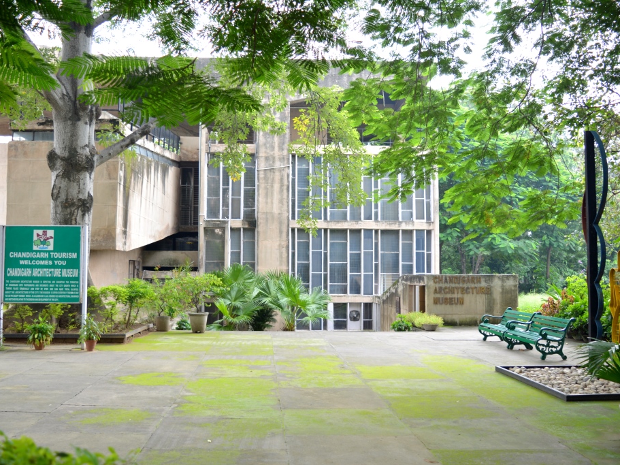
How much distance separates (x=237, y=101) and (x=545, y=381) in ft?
24.3

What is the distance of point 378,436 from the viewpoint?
569 centimetres

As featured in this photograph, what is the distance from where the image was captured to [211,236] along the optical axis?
2942 centimetres

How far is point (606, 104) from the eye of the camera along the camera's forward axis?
9.96 m

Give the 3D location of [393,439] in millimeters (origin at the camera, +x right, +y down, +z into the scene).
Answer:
(773, 1927, 5607)

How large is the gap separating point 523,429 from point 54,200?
10933 mm

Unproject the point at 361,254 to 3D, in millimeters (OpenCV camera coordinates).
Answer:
(2536, 1117, 29921)

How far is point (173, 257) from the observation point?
30.3 meters

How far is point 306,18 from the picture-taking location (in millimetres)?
3180

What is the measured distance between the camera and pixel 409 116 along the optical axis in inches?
351

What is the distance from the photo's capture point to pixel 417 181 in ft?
31.3

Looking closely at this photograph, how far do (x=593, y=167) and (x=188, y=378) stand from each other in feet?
21.8

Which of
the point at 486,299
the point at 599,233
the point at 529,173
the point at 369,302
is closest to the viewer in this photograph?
the point at 599,233

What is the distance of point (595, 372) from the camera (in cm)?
578

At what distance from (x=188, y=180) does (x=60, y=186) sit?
1845 centimetres

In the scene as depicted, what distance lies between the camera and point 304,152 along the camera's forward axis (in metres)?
15.5

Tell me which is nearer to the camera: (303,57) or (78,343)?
(303,57)

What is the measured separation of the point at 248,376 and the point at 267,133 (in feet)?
69.2

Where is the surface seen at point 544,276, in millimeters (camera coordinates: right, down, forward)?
(16647, 3089, 42875)

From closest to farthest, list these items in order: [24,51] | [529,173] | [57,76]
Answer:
[24,51] < [57,76] < [529,173]

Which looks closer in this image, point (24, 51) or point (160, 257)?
point (24, 51)

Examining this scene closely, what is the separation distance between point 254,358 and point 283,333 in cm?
485
